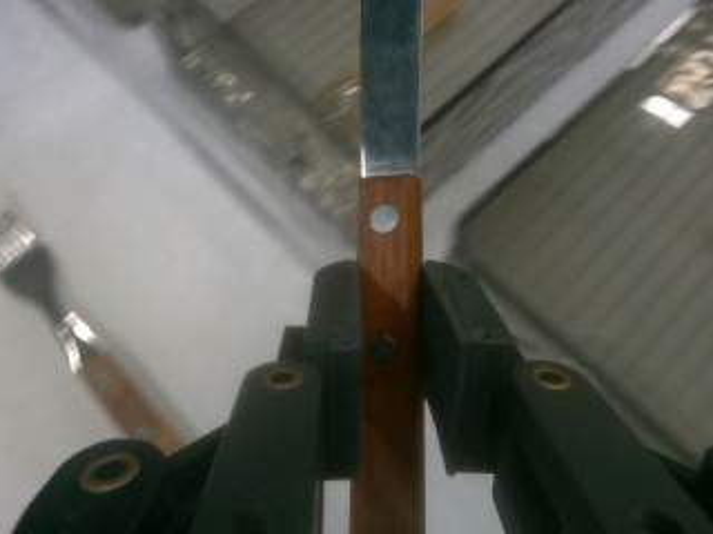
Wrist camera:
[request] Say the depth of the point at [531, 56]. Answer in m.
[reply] 0.26 m.
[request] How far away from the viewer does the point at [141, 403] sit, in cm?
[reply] 18 cm.
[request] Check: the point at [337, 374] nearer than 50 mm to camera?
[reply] No.
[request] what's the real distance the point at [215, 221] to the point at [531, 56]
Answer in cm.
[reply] 19 cm.
